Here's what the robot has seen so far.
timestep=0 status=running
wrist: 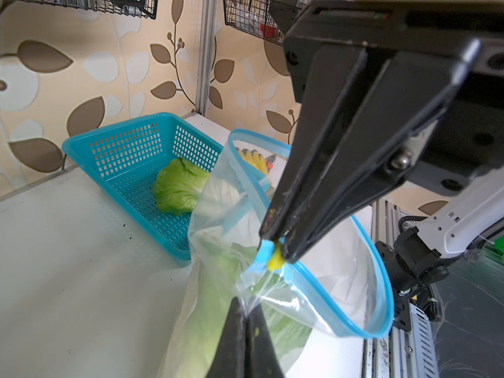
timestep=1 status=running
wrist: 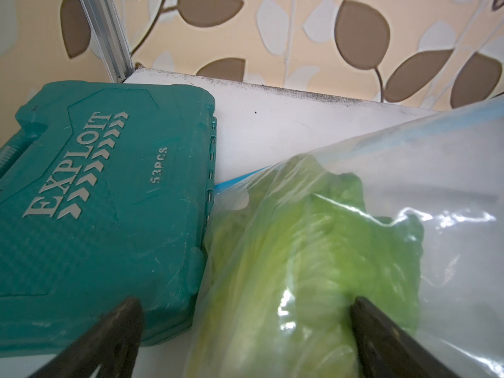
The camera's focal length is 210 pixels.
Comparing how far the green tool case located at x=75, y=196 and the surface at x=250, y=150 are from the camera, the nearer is the green tool case located at x=75, y=196.
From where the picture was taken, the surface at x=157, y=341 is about 135mm away.
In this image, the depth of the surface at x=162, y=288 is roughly 117mm.
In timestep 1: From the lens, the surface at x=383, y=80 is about 393mm away.
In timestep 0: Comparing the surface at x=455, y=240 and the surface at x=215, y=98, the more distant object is the surface at x=215, y=98.
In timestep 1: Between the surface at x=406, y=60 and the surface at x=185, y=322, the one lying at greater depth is the surface at x=406, y=60.
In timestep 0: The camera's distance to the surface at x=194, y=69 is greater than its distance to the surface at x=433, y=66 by 695mm.
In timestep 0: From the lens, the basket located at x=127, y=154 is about 505mm away.
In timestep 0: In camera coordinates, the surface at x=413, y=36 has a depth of 72mm.
